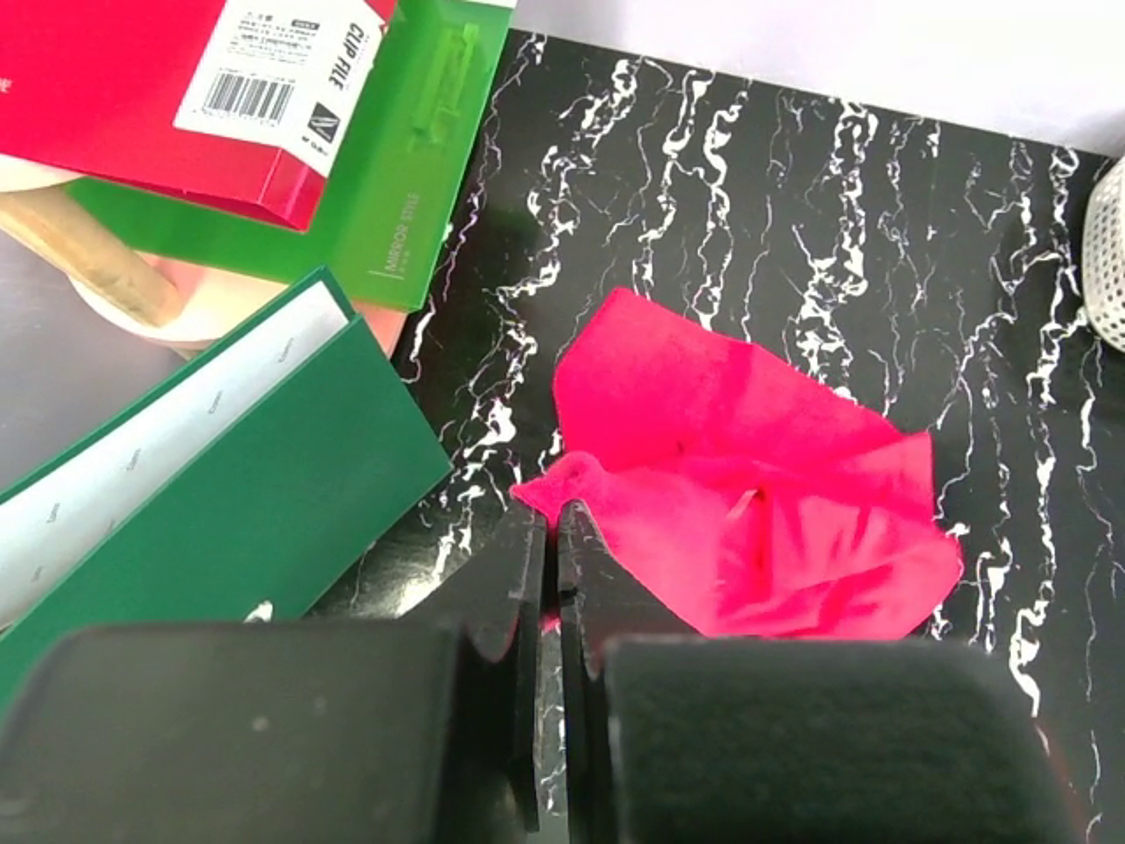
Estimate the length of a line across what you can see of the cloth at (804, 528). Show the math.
Actual size ≈ 35.2 cm
Edges: (554, 396), (941, 600)
Size in the image = √((941 - 554)² + (600 - 396)²) = 437 px
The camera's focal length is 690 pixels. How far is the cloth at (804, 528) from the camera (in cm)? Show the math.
Distance = focal length · actual size / size in the image = 690 · 35.2 / 437 = 55.6 cm
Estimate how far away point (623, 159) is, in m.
0.662
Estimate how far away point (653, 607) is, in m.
0.088
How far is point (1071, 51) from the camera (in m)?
0.588
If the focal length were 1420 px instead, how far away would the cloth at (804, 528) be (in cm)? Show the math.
Distance = focal length · actual size / size in the image = 1420 · 35.2 / 437 = 114.4 cm
